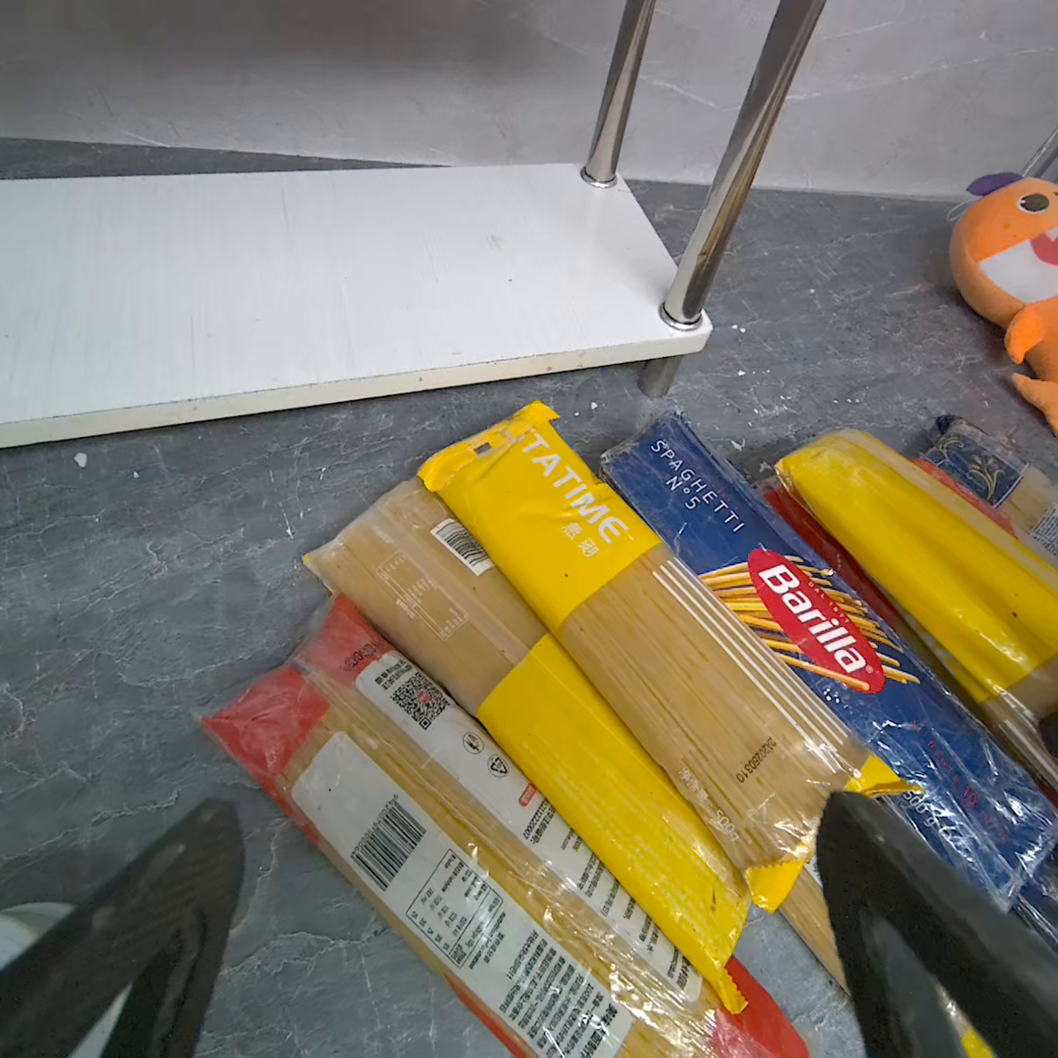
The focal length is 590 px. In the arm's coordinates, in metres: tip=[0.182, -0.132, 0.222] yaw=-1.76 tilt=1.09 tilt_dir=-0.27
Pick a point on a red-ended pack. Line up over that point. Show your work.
Red-ended pack: at (420, 825)
Spot straight below the gripper: (456, 910)
Error right in the image ≈ -0.018 m
Error up in the image ≈ 0.029 m
Image right, in the arm's axes = (cos(yaw), sin(yaw)) = (cos(-1.76), sin(-1.76)) = (-0.188, -0.982)
Image up, in the arm's axes = (-sin(yaw), cos(yaw)) = (0.982, -0.188)
Move = error right × image right + error up × image up = -0.018 × (-0.188, -0.982) + 0.029 × (0.982, -0.188) = (0.032, 0.012) m
New position = tip + move = (0.182, -0.132) + (0.032, 0.012) = (0.214, -0.120) m
Distance to move = √(0.032² + 0.012²) = 0.034 m
Lined up before moving (within 0.02 m)? 0.034 ≥ 0.02, so no
